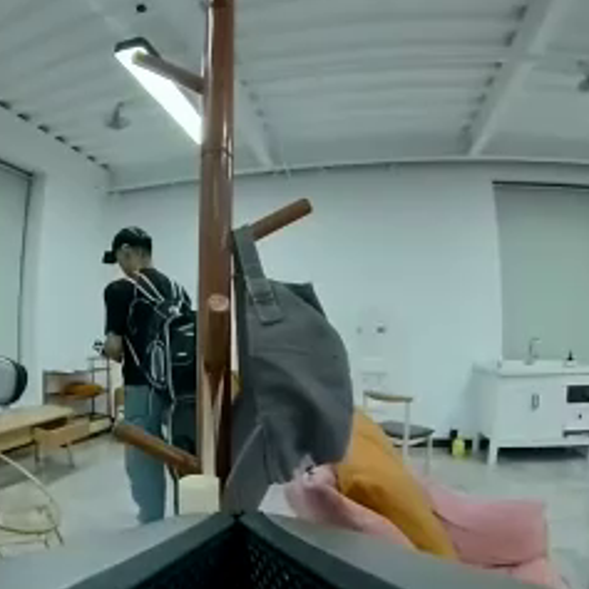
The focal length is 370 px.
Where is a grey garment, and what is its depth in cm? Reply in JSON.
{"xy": [296, 386], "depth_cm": 30.0}
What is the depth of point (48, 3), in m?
1.57
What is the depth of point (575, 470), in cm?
220.9
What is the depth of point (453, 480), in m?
2.34
